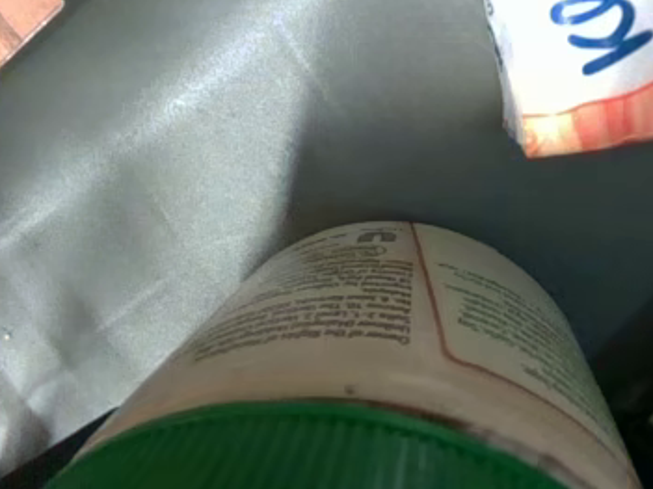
What's the distance from my viewpoint to the ribbed green lid located at column 341, row 486? Reply in plain English. -> I'd estimate 2.1 inches.
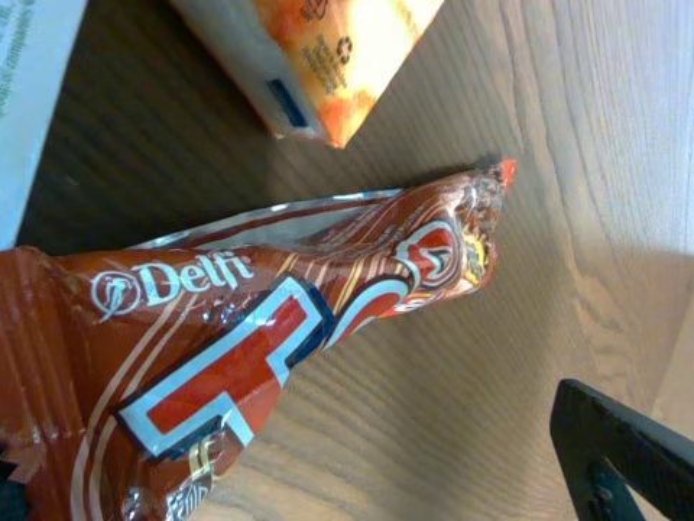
What's the distance from my viewpoint to the red-brown Delfi snack wrapper located at column 221, row 361? Reply in plain English. -> I'd estimate 2.8 inches.
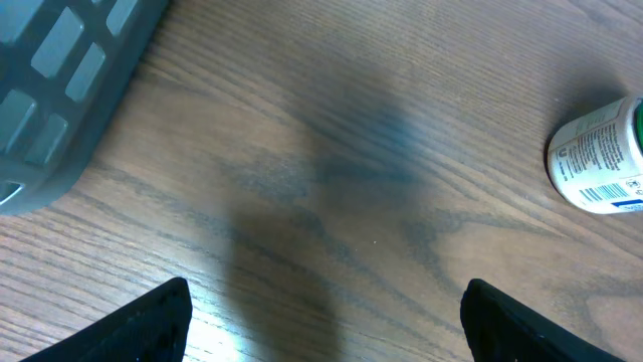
What's the distance from my viewpoint to the bottle located at column 601, row 156? Reply in plain English. -> I'd estimate 7.3 inches.
